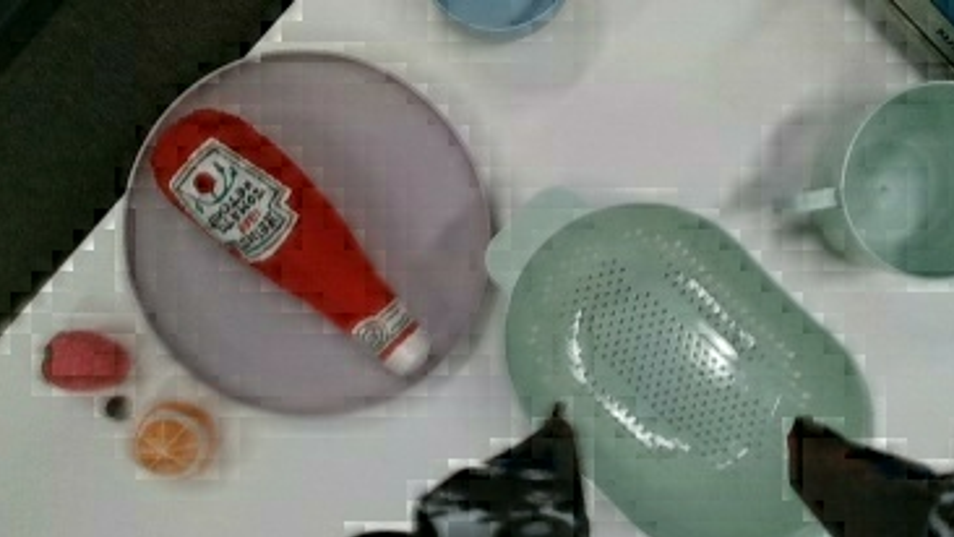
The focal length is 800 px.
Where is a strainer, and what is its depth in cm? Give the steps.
Pixel: (686, 379)
Opposite edges: (592, 473), (776, 284)
Size in the image = √((776 - 592)² + (473 - 284)²) = 264 px
True size ≈ 17.0 cm
Depth = focal length × true size / size in the image = 800 × 17.0 / 264 = 51.5 cm
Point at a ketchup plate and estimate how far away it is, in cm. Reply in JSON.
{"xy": [248, 353], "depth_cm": 56.4}
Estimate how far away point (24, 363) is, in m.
0.57
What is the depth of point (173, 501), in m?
0.57
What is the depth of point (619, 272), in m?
0.53
